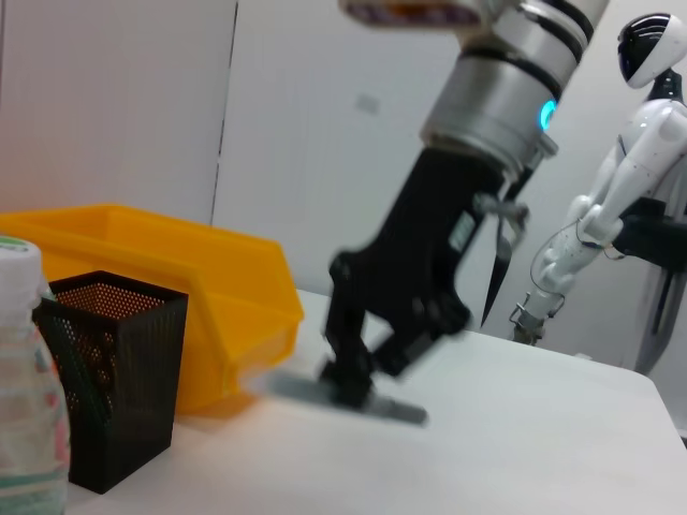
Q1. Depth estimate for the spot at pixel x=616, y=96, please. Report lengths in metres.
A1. 2.40 metres

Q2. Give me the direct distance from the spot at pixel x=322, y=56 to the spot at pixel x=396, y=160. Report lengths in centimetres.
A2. 17 centimetres

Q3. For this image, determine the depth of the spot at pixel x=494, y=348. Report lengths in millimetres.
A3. 783 millimetres

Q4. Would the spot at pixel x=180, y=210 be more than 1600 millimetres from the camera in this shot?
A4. no

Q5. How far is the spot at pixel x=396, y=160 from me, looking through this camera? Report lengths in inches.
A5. 34 inches

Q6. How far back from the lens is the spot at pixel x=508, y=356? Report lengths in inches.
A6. 30 inches

